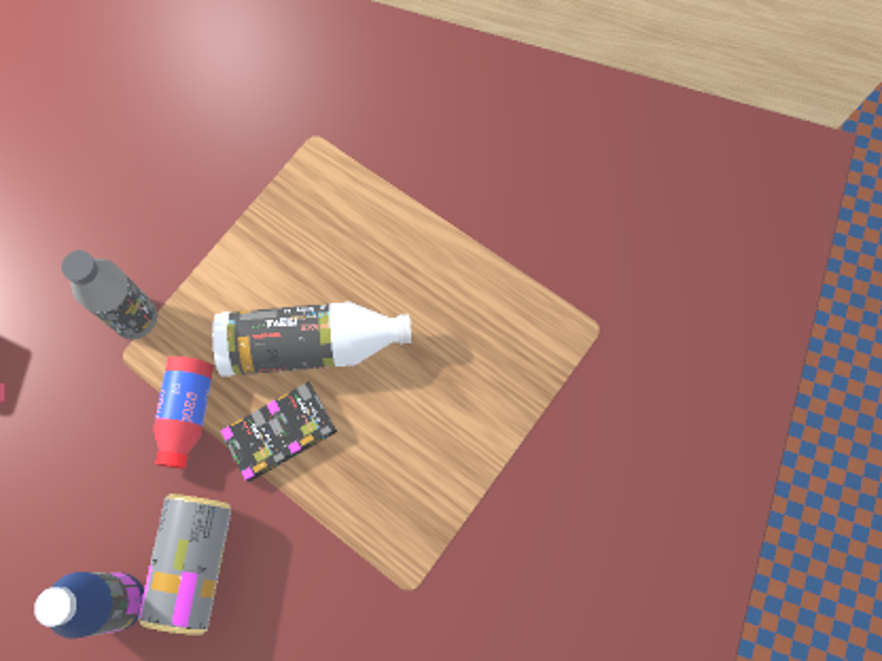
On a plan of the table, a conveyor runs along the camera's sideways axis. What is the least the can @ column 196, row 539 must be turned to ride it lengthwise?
83 degrees.

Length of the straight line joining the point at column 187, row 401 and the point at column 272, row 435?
3.7 in.

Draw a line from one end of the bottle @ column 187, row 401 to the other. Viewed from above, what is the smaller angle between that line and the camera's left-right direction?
84 degrees.

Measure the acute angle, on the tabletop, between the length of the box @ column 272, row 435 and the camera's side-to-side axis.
31 degrees.

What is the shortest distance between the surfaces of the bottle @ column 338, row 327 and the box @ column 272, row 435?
0.5 in.

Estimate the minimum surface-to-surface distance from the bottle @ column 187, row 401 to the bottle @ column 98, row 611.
4.3 in.

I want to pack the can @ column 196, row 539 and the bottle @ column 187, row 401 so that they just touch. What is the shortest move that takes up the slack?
1.1 in.

